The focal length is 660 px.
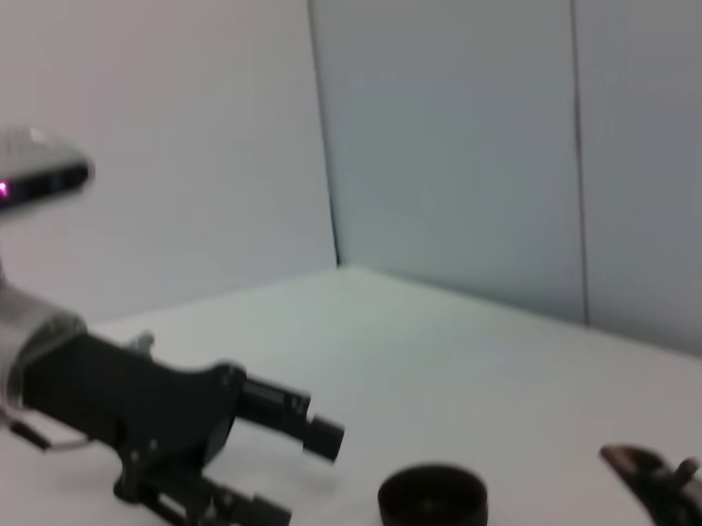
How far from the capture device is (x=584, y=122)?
56.2 centimetres

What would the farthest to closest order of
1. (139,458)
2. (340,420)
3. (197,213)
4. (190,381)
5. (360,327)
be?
(197,213) → (360,327) → (340,420) → (190,381) → (139,458)

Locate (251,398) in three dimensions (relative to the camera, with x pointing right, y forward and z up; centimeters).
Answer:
(-5.5, 34.1, -6.9)

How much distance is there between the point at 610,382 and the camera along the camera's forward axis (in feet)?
1.551

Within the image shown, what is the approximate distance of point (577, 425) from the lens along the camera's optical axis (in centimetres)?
41.8

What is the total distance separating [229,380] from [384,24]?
1.741 ft

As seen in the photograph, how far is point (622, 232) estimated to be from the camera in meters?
0.554

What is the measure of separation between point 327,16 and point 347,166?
183 mm

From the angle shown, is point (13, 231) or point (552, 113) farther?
point (13, 231)

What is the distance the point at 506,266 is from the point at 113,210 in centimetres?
44.2

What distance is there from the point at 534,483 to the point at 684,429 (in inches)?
4.39

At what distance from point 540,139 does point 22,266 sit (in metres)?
0.553

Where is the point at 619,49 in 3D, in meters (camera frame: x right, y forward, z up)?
(0.202, 0.521, 0.167)

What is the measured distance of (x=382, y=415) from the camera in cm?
45.6

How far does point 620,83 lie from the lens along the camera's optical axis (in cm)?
52.6

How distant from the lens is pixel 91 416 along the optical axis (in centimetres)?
30.2

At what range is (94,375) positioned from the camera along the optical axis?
0.313m

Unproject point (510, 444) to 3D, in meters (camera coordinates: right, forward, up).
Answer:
(0.092, 0.403, -0.109)

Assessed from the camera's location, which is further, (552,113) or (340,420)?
(552,113)

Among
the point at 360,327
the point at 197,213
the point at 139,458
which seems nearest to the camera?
the point at 139,458

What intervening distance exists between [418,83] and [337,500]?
0.486 metres

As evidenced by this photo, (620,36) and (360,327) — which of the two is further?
(360,327)

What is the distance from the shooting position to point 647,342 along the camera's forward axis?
557 millimetres
